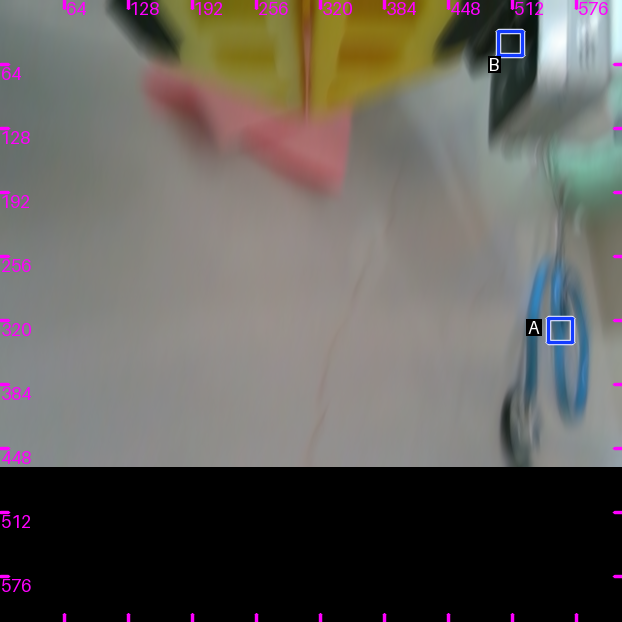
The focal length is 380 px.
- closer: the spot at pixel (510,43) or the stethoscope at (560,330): The spot at pixel (510,43)
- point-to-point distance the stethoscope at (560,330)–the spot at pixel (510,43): 0.328 m
